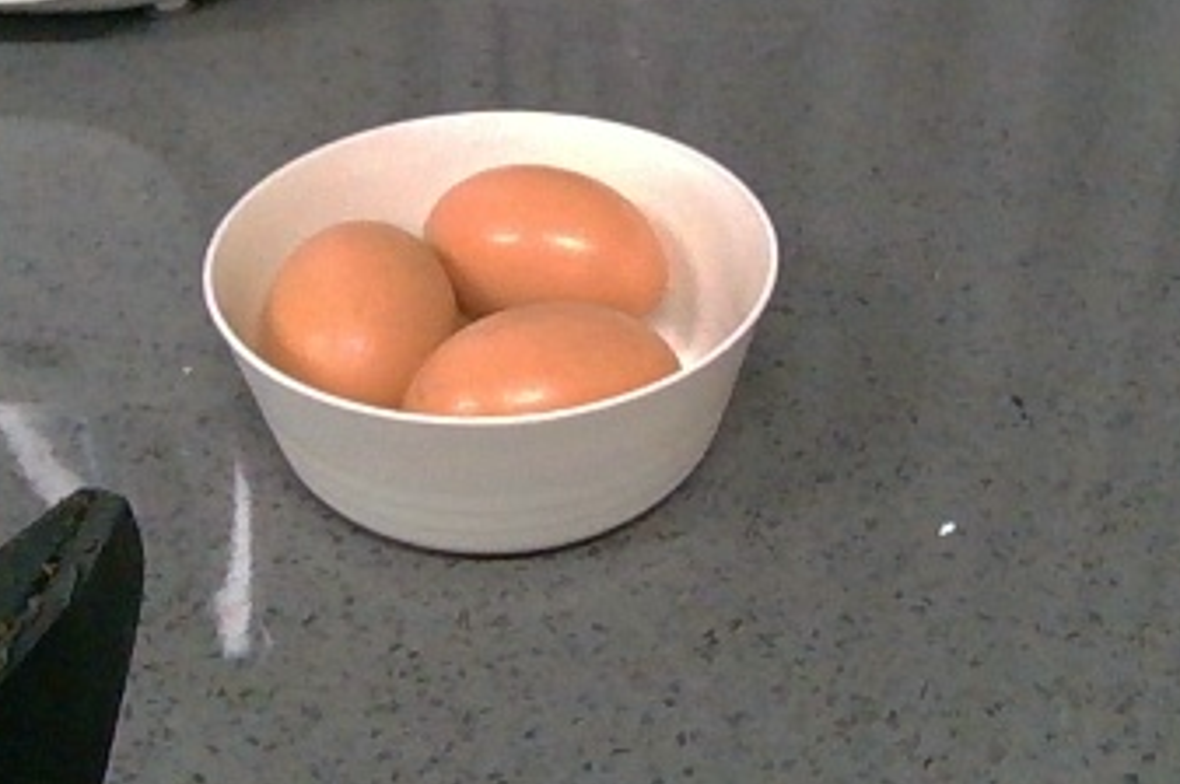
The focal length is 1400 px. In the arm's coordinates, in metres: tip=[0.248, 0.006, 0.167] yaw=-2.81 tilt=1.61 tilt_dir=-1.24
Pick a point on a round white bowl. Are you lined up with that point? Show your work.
Round white bowl: pixel (498, 449)
Going straight down, the gripper lands: below the picture
Error right in the picture ~ -0.024 m
Error up in the picture ~ 0.124 m
Picture right, in the arm's axes = (cos(yaw), sin(yaw)) = (cos(-2.81), sin(-2.81)) = (-0.946, -0.326)
Picture up, in the arm's axes = (-sin(yaw), cos(yaw)) = (0.326, -0.946)
Move = error right * picture right + error up * picture up = -0.024 * (-0.946, -0.326) + 0.124 * (0.326, -0.946) = (0.063, -0.109) m
New position = tip + move = (0.248, 0.006) + (0.063, -0.109) = (0.311, -0.103) m
Length of the move = sqrt(0.063**2 + (-0.109)**2) = 0.126 m
Lined up (within 0.02 m)? 0.126 >= 0.02, so no
